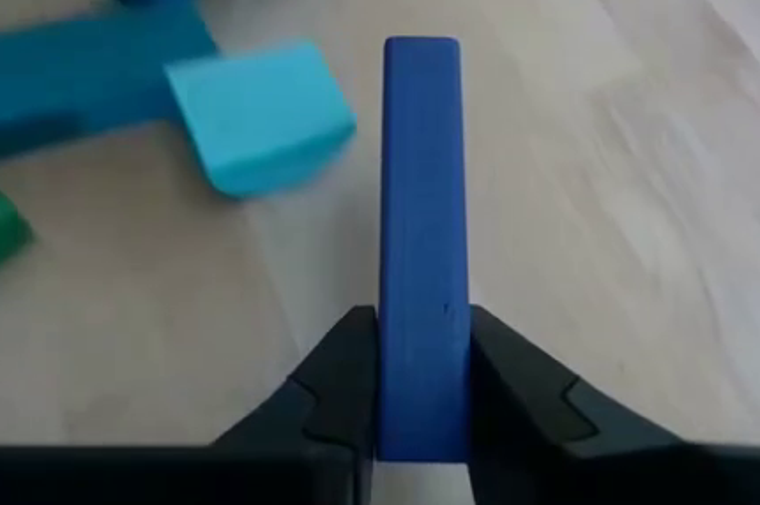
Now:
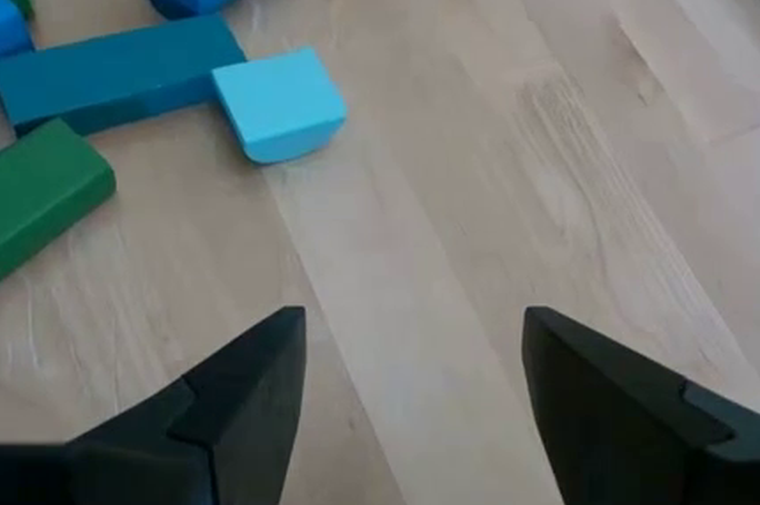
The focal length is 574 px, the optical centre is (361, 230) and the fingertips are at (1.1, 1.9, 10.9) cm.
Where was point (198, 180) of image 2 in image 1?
[152, 218]
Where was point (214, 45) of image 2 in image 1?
[178, 37]
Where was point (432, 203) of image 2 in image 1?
[475, 245]
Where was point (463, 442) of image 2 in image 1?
out of view
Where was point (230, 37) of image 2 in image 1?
[201, 28]
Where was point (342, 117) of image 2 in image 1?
[348, 126]
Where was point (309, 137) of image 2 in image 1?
[301, 156]
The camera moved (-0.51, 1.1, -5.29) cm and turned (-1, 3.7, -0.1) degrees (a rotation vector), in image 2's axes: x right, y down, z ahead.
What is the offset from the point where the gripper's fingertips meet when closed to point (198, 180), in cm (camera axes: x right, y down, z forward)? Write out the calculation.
Match in image 1: (152, 218)
Lens distortion: small
Without the rotation = (152, 218) rotated by (1, -3.7, 0.1) degrees = (109, 207)
Disparity in x = 109 - 198 = -89 px
Pixels from centre = 109 - 361 = -252 px
Depth = (focal length * move right - pixels from centre * move ahead) / disparity = (574 * (-0.51) - (-252) * (-5.29)) / (-89) = (-292.74 - 1333.08) / (-89) = -1625.82 / (-89) = 18.3 cm
Right of the camera = (x - centre x) * depth / focal length = (198 - 361) * 18.3 / 574 = -5.2 cm
Down from the camera = (y - centre y) * depth / focal length = (180 - 230) * 18.3 / 574 = -1.6 cm
Offset = (right, down, depth) - fingertips = (-5.2, -1.6, 18.3) - (1.1, 1.9, 10.9) = (-6.3, -3.5, 7.4) cm
Would closing now pinch that exact spot? no
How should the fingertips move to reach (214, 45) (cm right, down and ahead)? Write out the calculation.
Match in image 1: (178, 37)
Lens distortion: small
Without the rotation = (178, 37) rotated by (1, -3.7, 0.1) degrees = (135, 21)
Disparity in x = 135 - 214 = -79 px
Pixels from centre = 135 - 361 = -226 px
Depth = (focal length * move right - pixels from centre * move ahead) / disparity = (574 * (-0.51) - (-226) * (-5.29)) / (-79) = (-292.74 - 1195.54) / (-79) = -1488.28 / (-79) = 18.8 cm
Right of the camera = (x - centre x) * depth / focal length = (214 - 361) * 18.8 / 574 = -4.8 cm
Down from the camera = (y - centre y) * depth / focal length = (45 - 230) * 18.8 / 574 = -6.1 cm
Offset = (right, down, depth) - fingertips = (-4.8, -6.1, 18.8) - (1.1, 1.9, 10.9) = (-5.9, -8.0, 7.9) cm
Would closing now pinch that exact spot? no
